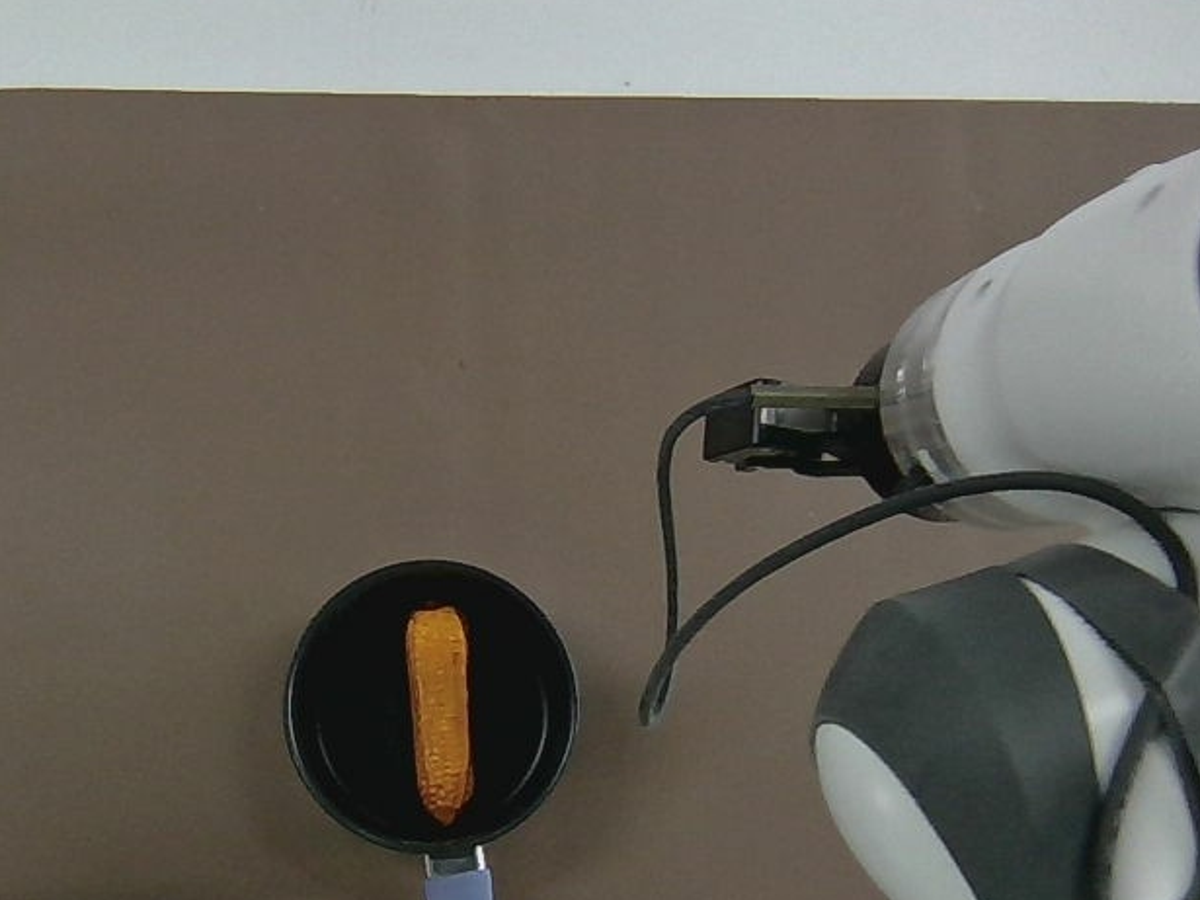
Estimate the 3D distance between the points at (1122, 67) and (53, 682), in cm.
85.0
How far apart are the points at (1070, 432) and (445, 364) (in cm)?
59.1
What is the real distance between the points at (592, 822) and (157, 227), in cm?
50.1
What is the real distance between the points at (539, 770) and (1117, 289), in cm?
57.8
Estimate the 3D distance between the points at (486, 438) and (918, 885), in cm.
59.4
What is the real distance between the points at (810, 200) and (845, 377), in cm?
13.0
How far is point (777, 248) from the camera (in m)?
0.924
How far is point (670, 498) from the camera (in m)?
0.891
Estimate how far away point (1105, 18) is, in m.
0.949
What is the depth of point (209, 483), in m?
0.891
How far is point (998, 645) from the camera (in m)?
0.326
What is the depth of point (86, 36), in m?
0.937
